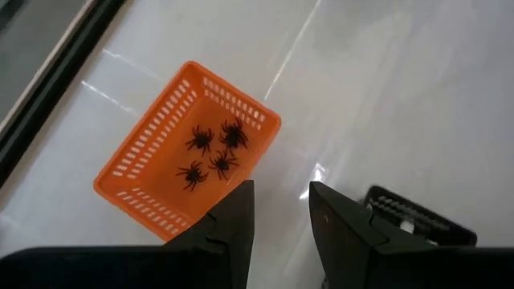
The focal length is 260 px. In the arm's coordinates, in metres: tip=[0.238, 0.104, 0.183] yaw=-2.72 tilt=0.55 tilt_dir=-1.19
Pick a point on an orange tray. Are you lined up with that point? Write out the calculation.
Orange tray: at (144, 160)
Where the gripper would land: (264, 197)
Gap right in the image ≈ -0.131 m
Gap up in the image ≈ 0.039 m
Image right, in the arm's axes = (cos(yaw), sin(yaw)) = (cos(-2.72), sin(-2.72)) = (-0.912, -0.409)
Image up, in the arm's axes = (-sin(yaw), cos(yaw)) = (0.409, -0.912)
Move = gap right × image right + gap up × image up = -0.131 × (-0.912, -0.409) + 0.039 × (0.409, -0.912) = (0.135, 0.018) m
Goal = tip + move = (0.238, 0.104) + (0.135, 0.018) = (0.373, 0.122) m
Distance to move = √(0.135² + 0.018²) = 0.136 m
Lined up (within 0.02 m)? 0.136 ≥ 0.02, so no
